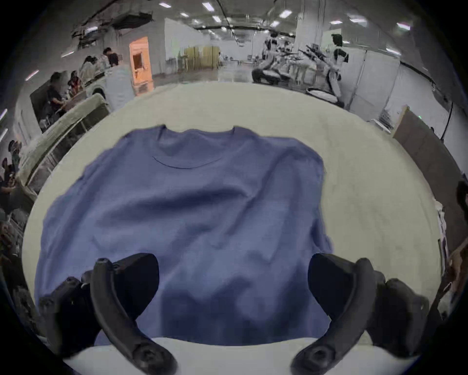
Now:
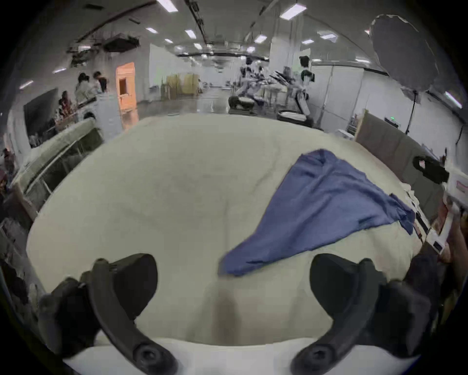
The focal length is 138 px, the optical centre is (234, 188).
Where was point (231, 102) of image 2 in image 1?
[255, 75]
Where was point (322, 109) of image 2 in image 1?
[353, 93]
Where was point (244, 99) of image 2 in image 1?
[268, 73]
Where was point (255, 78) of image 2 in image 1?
[281, 51]
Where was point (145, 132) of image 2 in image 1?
[146, 104]
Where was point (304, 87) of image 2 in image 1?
[337, 66]
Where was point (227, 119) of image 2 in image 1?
[255, 89]
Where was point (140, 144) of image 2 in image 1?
[134, 120]
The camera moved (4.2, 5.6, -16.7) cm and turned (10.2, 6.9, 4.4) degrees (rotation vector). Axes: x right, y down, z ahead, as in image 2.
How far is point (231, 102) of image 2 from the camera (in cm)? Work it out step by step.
In image 1: (255, 75)
Lens distortion: too large to triangulate
Estimated depth ~ 320.9 cm
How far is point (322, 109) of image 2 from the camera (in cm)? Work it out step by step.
In image 1: (353, 93)
Lens distortion: too large to triangulate
Estimated depth ~ 264.3 cm
